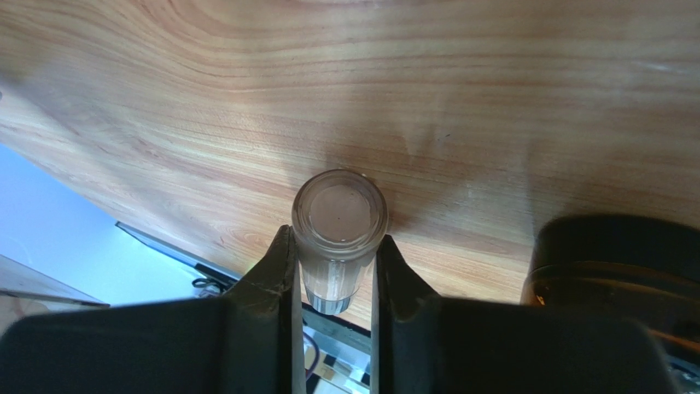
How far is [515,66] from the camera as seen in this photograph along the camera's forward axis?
2.57 inches

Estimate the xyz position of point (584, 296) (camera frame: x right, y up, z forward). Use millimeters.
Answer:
(54, -23, 78)

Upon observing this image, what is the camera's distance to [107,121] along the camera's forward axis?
19.6 cm

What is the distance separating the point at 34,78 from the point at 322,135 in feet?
0.607

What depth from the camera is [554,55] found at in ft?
0.199

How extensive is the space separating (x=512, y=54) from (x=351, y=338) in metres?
0.457

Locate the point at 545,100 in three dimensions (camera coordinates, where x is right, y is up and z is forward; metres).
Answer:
(0.039, 0.019, 0.069)

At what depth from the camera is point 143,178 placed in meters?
0.266

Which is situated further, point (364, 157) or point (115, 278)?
point (115, 278)

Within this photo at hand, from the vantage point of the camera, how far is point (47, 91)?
199 mm

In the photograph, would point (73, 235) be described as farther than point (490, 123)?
Yes

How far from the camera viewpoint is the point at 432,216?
0.124m

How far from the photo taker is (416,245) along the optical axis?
0.149m

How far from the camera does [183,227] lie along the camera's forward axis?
373 millimetres

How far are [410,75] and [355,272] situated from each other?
74 mm

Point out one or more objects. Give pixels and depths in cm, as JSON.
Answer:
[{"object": "tube", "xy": [339, 215], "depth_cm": 11.3}, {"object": "dark brown jar", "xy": [612, 275], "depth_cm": 7.7}]

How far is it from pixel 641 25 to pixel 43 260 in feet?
2.459

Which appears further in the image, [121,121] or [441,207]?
[121,121]
